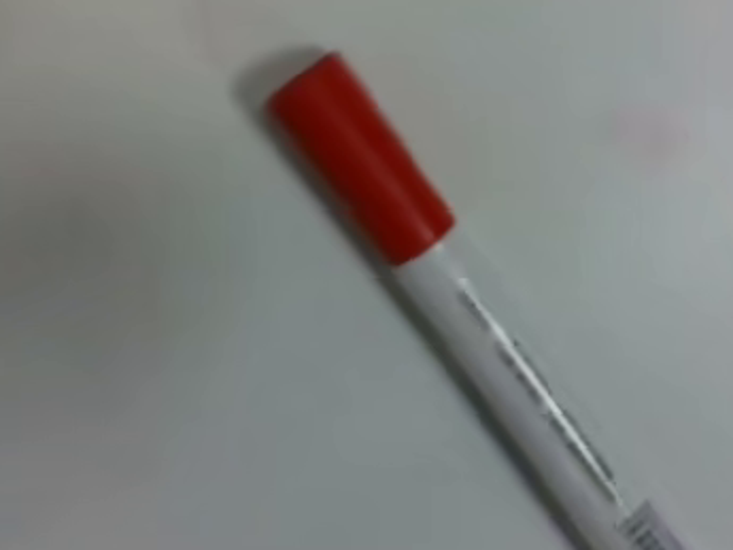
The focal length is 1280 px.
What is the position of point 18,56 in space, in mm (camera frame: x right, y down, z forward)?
(-63, -40, 236)

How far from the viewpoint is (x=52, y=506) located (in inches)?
10.06

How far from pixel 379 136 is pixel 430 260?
2.6 centimetres

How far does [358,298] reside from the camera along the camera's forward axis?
259 mm

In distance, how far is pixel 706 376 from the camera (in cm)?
27.3

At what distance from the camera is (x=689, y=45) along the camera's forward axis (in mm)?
260

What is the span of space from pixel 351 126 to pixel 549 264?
0.053m

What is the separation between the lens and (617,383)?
270mm

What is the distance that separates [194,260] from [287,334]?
24 mm

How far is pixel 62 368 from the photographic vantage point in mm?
250

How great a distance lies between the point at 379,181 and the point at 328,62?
24 millimetres

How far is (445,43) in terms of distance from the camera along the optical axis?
0.252 m

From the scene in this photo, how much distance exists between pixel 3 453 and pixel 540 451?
105 mm

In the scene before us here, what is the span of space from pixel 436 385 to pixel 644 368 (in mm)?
45

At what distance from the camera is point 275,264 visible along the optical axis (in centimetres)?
25.5

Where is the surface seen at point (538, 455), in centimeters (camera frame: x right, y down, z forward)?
(3.5, 3.7, 26.1)

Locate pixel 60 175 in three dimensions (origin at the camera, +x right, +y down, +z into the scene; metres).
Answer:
(-0.056, -0.019, 0.242)

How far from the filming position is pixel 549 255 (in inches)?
10.35
